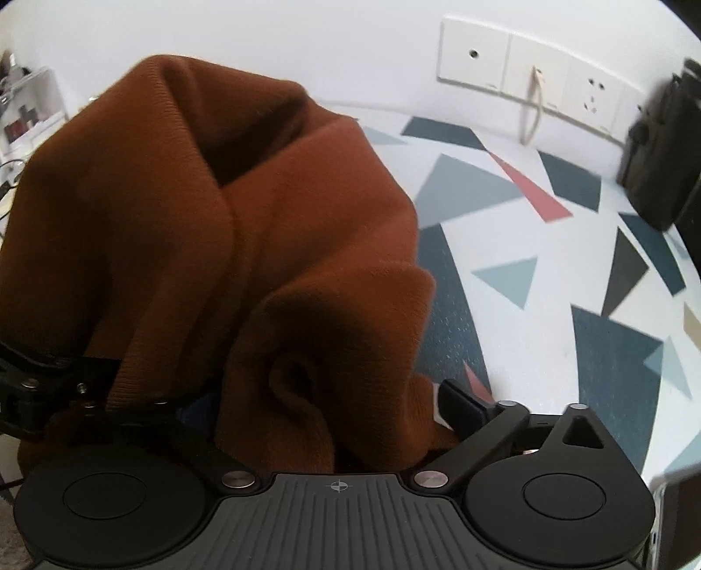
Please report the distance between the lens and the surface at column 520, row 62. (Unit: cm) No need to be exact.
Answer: 27 cm.
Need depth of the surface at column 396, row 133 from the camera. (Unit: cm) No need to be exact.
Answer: 35 cm.
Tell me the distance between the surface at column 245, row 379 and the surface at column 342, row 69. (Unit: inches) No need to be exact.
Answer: 17 in.
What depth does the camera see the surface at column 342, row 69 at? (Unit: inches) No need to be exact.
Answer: 14 in.
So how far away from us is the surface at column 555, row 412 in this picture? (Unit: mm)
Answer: 161 mm.
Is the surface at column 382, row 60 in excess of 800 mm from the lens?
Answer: No.
